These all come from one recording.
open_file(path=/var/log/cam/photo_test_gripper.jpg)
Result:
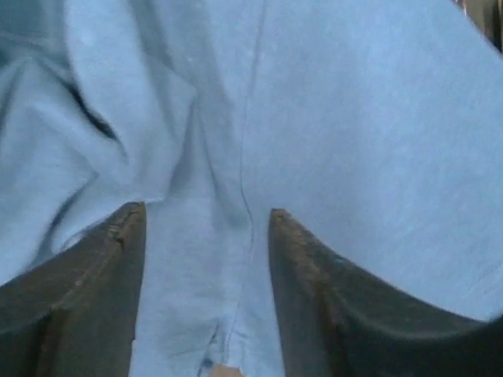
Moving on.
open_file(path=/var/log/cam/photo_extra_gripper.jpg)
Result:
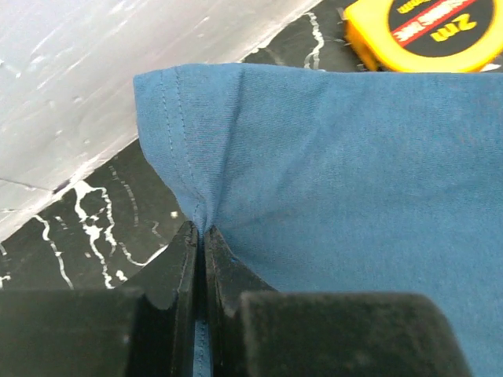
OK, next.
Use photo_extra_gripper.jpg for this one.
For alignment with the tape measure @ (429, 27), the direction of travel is right.
